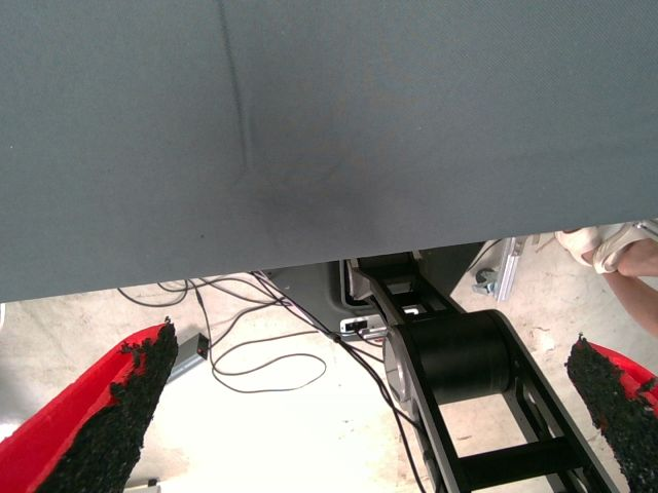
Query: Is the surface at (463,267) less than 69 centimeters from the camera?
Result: no
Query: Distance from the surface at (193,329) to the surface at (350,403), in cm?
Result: 64.8 centimeters
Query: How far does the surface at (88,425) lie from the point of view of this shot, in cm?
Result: 6.6 centimeters
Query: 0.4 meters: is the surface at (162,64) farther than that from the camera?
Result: no
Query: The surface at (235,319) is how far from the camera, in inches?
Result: 48.2 inches
